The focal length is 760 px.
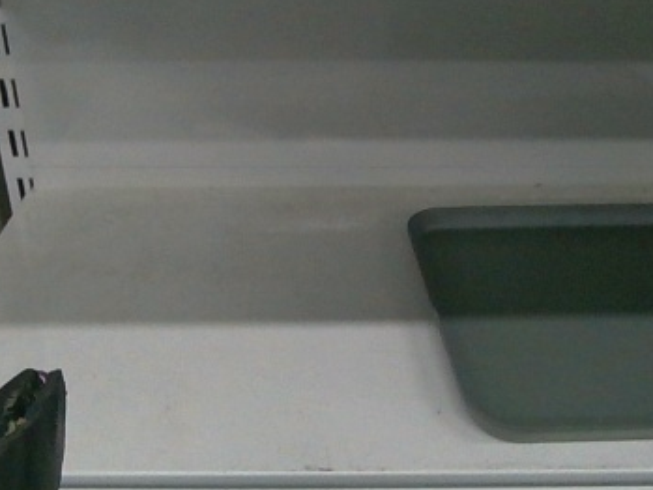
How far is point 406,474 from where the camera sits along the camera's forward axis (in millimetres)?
412

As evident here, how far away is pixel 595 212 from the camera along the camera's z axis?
25.79 inches

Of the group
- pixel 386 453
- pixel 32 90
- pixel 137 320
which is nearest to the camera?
pixel 386 453

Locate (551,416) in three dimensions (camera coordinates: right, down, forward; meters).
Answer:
(0.129, 0.099, 0.446)

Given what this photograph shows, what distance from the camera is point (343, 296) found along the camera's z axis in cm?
55.2

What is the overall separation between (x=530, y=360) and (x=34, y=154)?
17.97 inches

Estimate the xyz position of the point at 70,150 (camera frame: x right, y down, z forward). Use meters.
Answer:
(-0.230, -0.085, 0.668)

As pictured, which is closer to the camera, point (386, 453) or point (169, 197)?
point (386, 453)

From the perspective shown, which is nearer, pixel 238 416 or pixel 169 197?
pixel 238 416

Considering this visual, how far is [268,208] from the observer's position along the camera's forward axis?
66.1 cm

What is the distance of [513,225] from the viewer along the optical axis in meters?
0.638

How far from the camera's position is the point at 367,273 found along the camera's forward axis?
22.68 inches

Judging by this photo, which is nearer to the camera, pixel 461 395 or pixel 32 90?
pixel 461 395

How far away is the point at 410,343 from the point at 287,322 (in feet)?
0.280

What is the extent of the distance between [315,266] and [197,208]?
0.453ft

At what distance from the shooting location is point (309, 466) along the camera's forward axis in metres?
0.414

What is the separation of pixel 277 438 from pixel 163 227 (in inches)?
10.23

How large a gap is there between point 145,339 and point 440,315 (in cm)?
20.2

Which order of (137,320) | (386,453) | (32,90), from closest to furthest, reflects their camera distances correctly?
(386,453) → (137,320) → (32,90)

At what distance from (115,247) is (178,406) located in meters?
0.197

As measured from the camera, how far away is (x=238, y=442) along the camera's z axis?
428 mm

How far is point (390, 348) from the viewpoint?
50.0cm

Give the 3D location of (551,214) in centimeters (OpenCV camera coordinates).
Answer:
(19.0, -2.7, 64.9)
